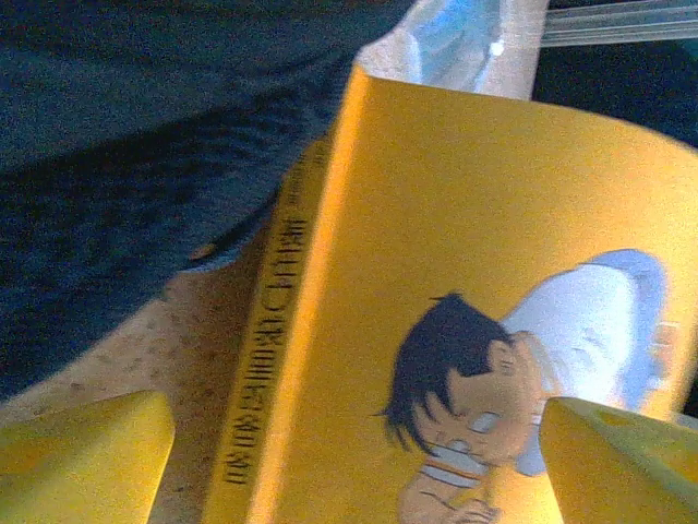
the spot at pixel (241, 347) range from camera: 6 inches
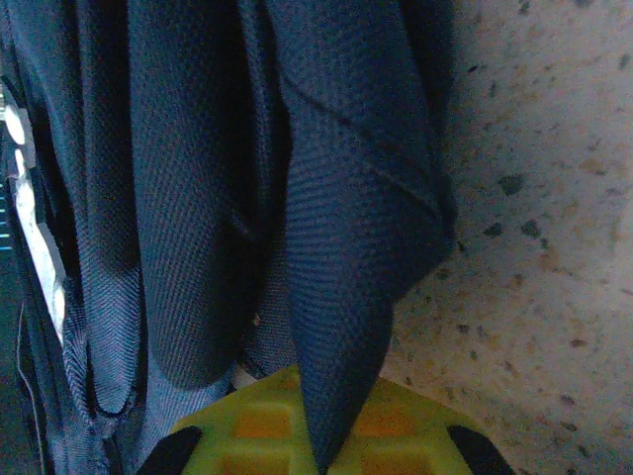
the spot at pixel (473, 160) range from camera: 3 inches
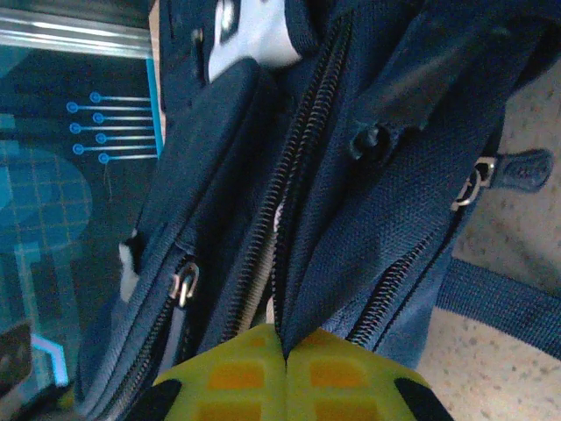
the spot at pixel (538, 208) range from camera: 5 inches
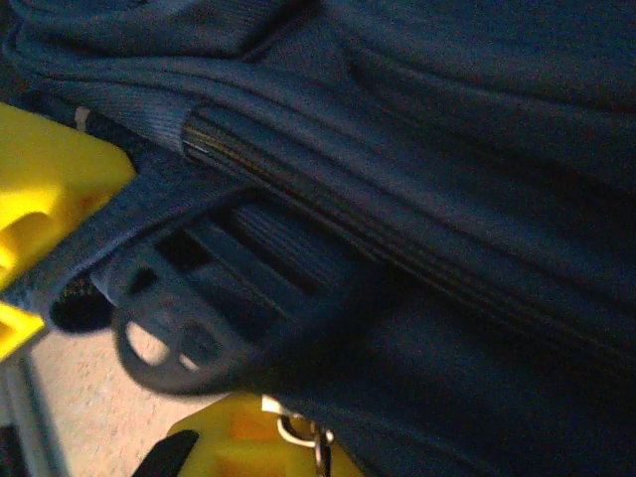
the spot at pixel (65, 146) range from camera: 3 inches
